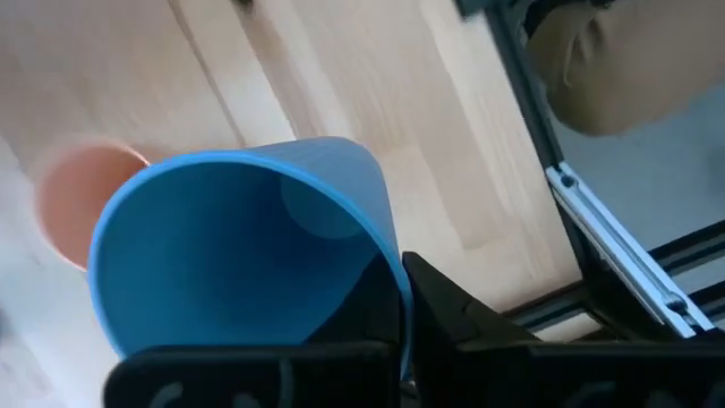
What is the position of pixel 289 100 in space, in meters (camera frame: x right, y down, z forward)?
(-0.065, -0.091, 0.312)

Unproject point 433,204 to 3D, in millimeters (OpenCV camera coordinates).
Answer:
(60, -3, 324)

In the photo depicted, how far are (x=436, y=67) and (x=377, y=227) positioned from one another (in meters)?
0.259

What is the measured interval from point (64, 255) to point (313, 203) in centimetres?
14.4

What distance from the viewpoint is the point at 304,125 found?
31.5 centimetres

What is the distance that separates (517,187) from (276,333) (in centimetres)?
25.8

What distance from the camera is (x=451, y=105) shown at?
0.311 metres

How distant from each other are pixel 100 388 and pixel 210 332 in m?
0.344

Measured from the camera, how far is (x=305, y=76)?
308 millimetres

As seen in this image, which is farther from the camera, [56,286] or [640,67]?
[640,67]

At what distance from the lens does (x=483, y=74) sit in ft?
1.005

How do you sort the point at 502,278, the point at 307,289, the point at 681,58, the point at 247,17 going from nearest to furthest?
the point at 307,289 → the point at 247,17 → the point at 502,278 → the point at 681,58

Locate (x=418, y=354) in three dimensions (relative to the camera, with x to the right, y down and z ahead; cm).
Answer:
(1.2, 3.3, 8.2)

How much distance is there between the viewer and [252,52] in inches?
12.05

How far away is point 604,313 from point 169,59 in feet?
1.365

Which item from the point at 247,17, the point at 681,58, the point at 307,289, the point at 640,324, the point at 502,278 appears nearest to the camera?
the point at 307,289

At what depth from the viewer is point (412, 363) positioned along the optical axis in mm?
87

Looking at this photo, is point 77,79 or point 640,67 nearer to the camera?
point 77,79

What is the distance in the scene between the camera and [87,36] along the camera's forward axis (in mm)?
306

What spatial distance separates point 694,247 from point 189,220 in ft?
1.273

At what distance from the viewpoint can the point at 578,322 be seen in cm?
32.3

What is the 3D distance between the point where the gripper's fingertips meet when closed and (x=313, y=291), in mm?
61

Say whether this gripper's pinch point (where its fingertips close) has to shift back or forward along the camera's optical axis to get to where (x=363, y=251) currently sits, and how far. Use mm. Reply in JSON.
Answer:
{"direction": "forward", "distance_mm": 67}

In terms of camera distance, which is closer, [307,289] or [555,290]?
[307,289]

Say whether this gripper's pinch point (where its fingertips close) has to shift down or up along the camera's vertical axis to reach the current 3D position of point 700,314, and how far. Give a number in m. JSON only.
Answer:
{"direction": "down", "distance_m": 0.049}

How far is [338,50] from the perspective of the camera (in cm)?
30.5

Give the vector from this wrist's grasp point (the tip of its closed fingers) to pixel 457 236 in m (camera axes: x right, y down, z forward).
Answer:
(0.072, 0.007, 0.219)
